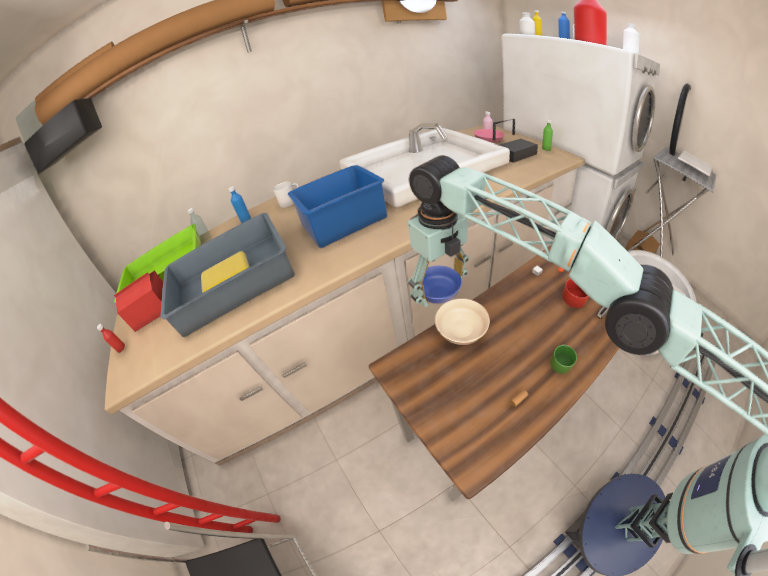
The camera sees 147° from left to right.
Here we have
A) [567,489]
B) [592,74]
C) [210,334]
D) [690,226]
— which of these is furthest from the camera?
[690,226]

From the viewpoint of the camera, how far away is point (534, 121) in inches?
67.72

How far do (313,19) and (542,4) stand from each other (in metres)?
2.071

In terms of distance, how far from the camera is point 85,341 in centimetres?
102.7

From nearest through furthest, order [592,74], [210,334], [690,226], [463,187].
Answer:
[463,187] < [210,334] < [592,74] < [690,226]

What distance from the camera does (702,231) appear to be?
143.9 centimetres

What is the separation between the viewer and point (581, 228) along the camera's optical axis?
0.393 m

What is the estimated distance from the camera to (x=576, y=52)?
112.5 cm

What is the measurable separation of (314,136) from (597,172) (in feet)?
6.618

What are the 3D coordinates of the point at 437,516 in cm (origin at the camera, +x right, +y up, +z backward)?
(25.6, -109.5, -112.9)

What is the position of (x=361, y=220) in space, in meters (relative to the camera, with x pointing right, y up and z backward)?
(-0.093, 0.278, -1.209)

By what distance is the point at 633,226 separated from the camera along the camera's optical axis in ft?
6.920

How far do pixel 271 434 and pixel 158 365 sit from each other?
2.770 ft

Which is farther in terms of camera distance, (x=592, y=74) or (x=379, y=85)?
(x=379, y=85)

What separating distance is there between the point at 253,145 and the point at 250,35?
2.644 ft

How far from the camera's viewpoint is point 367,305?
1265 millimetres

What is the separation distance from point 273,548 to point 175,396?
0.950 metres

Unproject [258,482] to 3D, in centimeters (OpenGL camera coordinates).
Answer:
(-70.5, -109.2, -133.4)

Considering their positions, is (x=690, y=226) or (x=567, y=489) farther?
(x=690, y=226)

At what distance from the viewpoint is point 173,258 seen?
4.511ft

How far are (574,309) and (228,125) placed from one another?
220.6 centimetres

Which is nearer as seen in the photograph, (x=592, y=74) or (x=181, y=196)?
(x=592, y=74)

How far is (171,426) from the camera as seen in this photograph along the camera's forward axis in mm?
1028
